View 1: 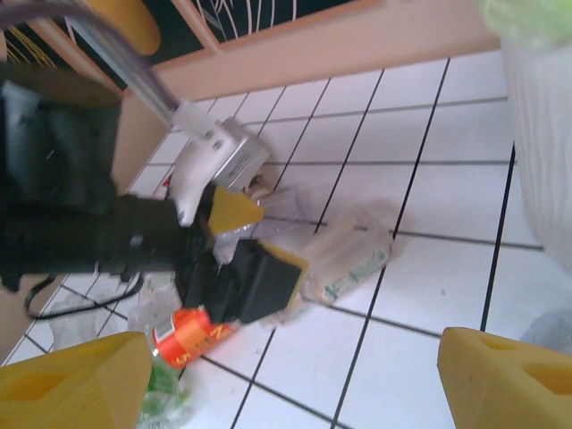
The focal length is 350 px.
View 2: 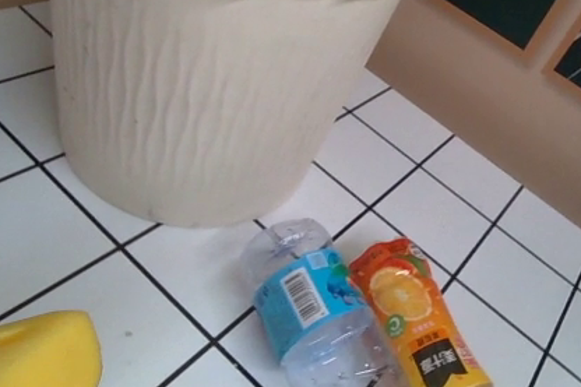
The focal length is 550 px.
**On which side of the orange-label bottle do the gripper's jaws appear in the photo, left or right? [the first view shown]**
right

